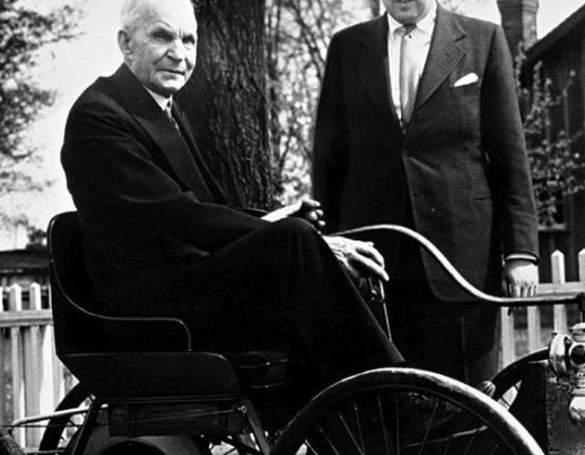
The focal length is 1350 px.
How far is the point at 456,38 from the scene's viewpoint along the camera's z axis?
13.6 ft

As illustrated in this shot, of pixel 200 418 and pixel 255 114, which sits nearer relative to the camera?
pixel 200 418

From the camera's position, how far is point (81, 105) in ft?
11.3

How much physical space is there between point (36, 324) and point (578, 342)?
5634mm

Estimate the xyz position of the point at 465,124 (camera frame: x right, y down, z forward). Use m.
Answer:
(0.53, -0.31, 4.14)

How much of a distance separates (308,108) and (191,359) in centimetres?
1657

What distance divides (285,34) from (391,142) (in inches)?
626

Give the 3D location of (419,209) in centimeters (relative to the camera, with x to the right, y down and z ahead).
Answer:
(39, -5, 409)

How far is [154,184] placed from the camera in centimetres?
336

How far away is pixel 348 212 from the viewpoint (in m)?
4.28

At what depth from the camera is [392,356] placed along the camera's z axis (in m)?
3.11

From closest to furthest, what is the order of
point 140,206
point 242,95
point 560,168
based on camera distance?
point 140,206 → point 242,95 → point 560,168

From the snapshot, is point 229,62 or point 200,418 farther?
point 229,62

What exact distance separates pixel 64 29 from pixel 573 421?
23.0 meters

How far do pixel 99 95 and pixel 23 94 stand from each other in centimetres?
2402

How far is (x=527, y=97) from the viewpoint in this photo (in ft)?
83.1

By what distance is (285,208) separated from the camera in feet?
11.8

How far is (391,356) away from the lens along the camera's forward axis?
311cm

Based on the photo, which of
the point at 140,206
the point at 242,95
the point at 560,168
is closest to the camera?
the point at 140,206

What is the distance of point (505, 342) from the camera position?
7554 mm

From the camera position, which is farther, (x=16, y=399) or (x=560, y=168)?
(x=560, y=168)

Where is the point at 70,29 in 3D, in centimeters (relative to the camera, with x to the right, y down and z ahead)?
(-405, -361, 2497)

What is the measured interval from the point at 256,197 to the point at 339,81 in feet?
9.41
